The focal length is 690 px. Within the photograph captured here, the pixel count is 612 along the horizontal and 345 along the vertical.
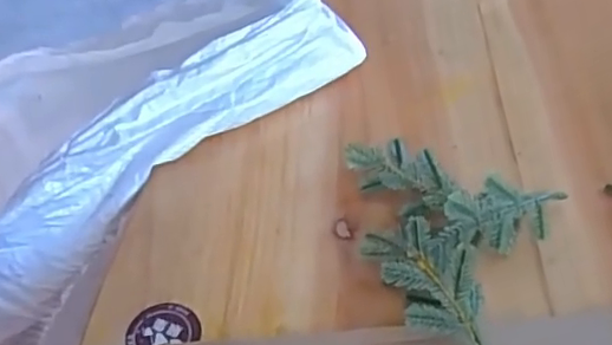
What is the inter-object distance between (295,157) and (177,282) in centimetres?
10.8

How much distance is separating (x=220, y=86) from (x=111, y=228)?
10.3 centimetres

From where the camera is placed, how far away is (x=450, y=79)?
1.503 ft

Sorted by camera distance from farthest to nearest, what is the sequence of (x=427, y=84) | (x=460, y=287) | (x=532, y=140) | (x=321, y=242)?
(x=427, y=84), (x=532, y=140), (x=321, y=242), (x=460, y=287)

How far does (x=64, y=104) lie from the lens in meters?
0.59

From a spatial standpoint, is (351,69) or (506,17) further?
(506,17)

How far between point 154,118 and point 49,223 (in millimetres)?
89

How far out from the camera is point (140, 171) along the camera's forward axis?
0.40 m

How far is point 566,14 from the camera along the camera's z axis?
518 millimetres

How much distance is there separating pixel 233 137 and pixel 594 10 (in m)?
0.30

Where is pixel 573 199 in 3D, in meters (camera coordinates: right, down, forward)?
(0.150, 0.015, 0.385)

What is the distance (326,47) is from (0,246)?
0.23m

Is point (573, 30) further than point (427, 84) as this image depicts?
Yes

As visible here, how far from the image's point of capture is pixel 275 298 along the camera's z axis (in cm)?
34.3

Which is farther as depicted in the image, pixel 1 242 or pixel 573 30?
pixel 573 30

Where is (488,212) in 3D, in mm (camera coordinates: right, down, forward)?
(94, 20, 353)

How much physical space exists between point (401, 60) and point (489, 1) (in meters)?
0.10

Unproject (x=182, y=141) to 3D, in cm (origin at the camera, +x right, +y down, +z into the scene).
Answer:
(-7.2, -1.8, 40.6)

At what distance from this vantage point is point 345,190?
15.27 inches

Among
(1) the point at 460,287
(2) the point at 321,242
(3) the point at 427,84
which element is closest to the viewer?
(1) the point at 460,287

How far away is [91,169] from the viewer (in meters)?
0.39

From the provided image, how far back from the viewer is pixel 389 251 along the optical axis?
34.3cm

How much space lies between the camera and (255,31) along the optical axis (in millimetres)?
396
